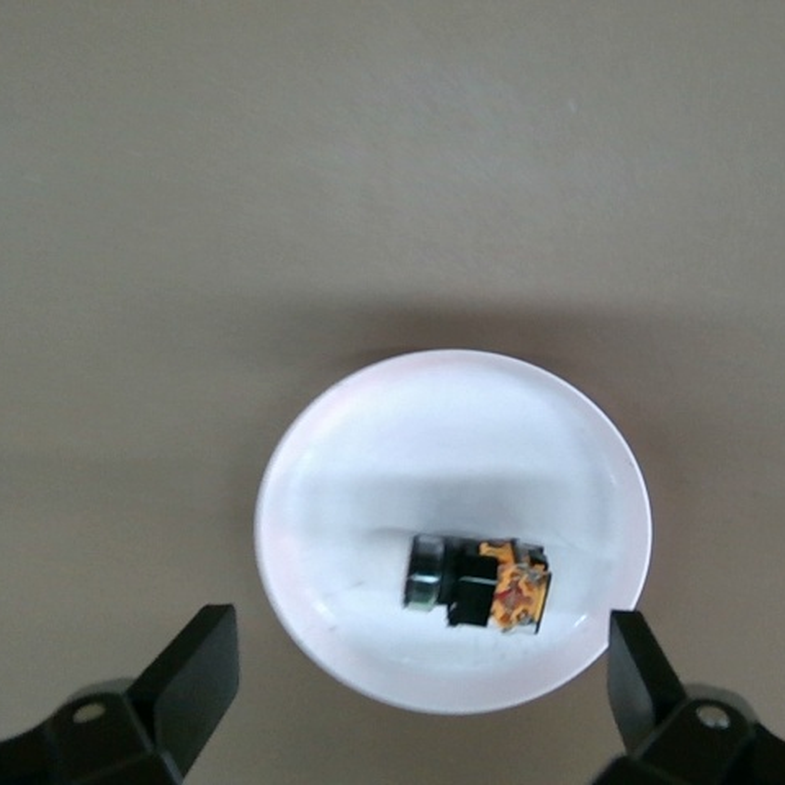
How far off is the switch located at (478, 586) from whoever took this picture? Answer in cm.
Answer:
29.1 cm
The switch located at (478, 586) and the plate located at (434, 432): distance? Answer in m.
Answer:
0.074 m
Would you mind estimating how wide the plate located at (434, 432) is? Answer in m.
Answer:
0.187 m
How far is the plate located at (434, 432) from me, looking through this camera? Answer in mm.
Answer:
304 mm
